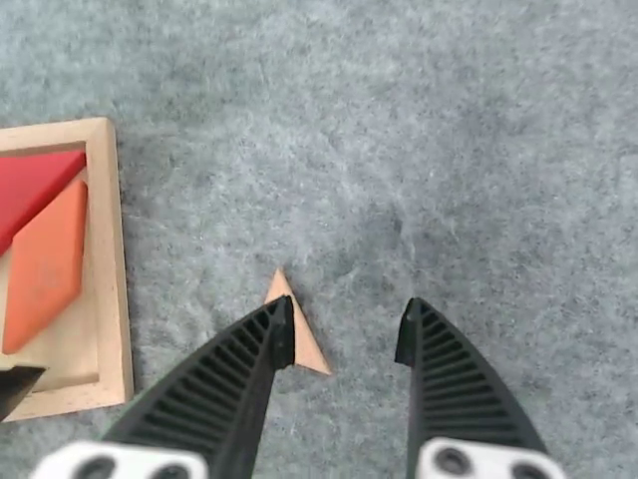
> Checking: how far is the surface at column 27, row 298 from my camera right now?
7.1 in
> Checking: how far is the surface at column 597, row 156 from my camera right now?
8.2 in
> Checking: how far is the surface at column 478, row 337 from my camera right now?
7.6 in
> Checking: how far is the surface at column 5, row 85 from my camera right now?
8.2 in
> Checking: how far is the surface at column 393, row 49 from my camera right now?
8.5 in
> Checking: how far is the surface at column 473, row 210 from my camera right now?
8.0 in
